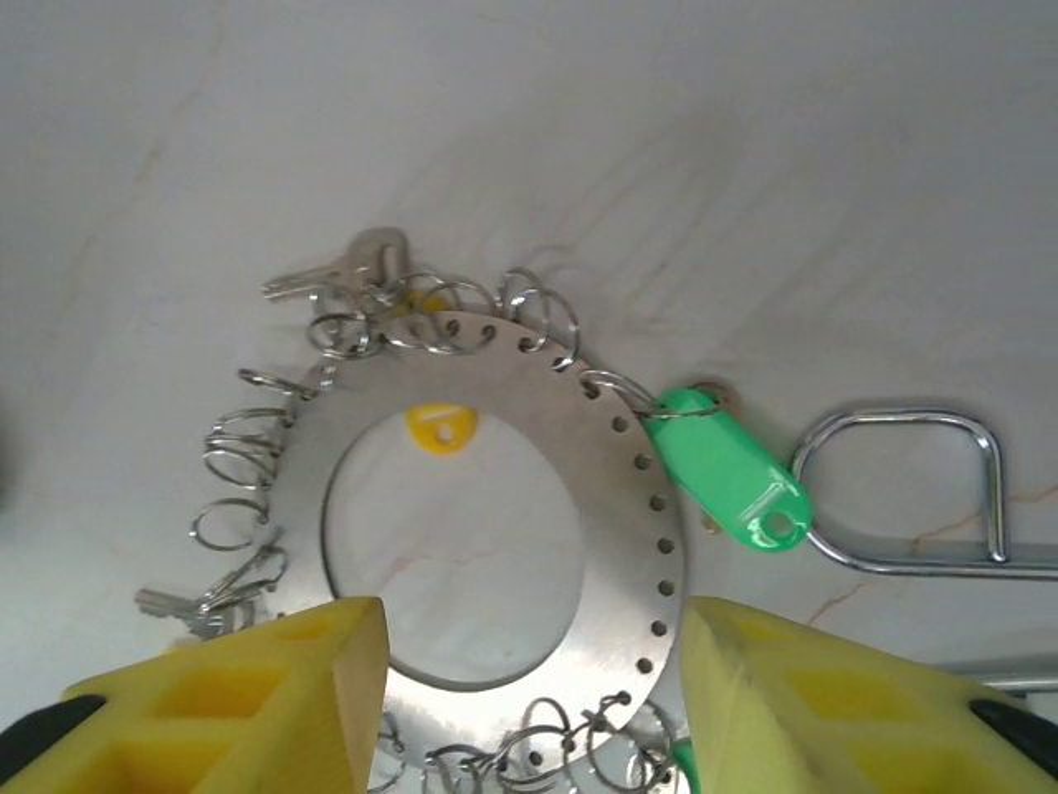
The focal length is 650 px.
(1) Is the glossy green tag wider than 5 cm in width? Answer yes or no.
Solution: No
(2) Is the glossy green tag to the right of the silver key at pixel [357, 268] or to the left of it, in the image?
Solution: right
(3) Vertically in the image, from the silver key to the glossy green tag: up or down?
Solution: down
